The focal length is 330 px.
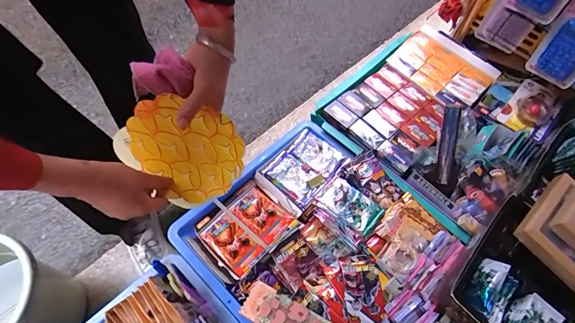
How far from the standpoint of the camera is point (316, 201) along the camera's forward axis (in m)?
0.611

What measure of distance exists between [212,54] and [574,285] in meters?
0.615

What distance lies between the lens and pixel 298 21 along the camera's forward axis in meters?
1.292

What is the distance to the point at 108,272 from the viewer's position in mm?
842

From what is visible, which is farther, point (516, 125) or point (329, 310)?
point (516, 125)

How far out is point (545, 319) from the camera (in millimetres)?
451

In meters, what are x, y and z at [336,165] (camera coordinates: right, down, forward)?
(0.104, 0.009, 0.678)

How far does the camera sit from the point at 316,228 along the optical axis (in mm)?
622

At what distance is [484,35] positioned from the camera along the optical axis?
66.5cm

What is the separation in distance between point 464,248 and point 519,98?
39.1 cm

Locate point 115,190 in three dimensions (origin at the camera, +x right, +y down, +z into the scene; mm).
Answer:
(-205, 36, 417)

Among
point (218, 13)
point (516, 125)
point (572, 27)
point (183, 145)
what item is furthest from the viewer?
point (516, 125)

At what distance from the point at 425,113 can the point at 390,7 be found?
83.3 centimetres

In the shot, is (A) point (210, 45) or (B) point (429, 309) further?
(B) point (429, 309)

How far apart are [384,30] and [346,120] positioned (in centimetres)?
76.0

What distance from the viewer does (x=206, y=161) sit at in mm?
499

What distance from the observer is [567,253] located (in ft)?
1.485

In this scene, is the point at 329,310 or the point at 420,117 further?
the point at 420,117

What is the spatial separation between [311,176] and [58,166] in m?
0.420

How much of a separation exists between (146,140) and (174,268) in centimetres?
22.8

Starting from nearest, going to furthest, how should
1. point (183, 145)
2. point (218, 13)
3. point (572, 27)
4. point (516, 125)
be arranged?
1. point (218, 13)
2. point (183, 145)
3. point (572, 27)
4. point (516, 125)

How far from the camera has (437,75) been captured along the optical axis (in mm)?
753

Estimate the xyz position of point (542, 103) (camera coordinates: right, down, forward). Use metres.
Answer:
(0.541, -0.123, 0.648)
